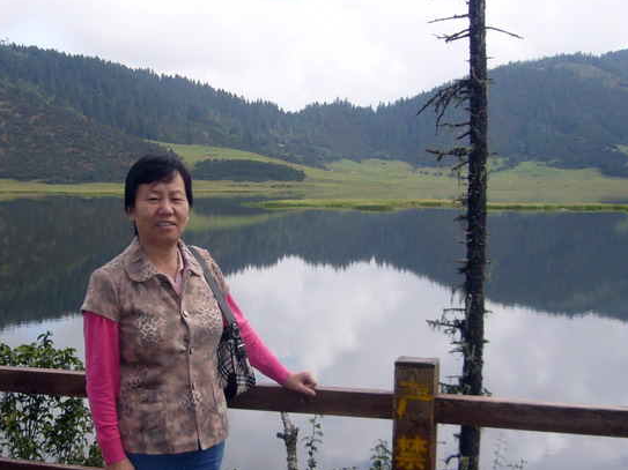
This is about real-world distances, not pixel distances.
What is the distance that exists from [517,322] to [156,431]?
27.7m

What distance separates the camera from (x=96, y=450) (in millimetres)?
6712

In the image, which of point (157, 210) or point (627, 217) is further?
point (627, 217)

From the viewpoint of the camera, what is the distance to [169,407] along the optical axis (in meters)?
2.60

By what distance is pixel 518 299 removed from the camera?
3467cm

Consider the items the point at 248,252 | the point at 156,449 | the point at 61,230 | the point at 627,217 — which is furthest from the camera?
the point at 627,217

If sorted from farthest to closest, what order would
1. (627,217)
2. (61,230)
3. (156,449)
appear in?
(627,217)
(61,230)
(156,449)

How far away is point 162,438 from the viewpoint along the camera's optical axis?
258 cm

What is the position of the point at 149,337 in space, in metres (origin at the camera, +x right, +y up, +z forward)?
(-0.50, -0.31, 2.59)

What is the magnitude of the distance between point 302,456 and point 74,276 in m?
24.2

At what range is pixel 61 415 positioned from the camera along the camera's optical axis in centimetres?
665

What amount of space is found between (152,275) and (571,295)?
118 feet

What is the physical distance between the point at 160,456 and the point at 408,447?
0.84m

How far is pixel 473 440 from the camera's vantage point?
32.8 feet

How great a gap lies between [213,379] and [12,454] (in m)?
4.67

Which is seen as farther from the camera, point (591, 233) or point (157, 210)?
point (591, 233)

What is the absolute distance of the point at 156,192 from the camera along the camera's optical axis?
8.85 ft

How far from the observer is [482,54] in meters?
10.1

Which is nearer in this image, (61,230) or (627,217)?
(61,230)

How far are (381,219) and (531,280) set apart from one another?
1455 inches

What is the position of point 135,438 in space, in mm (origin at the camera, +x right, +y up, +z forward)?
(-548, -626, 2578)

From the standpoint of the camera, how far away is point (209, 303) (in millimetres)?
2774

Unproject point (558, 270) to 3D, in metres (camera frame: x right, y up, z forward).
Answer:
(12.04, -1.84, 43.72)
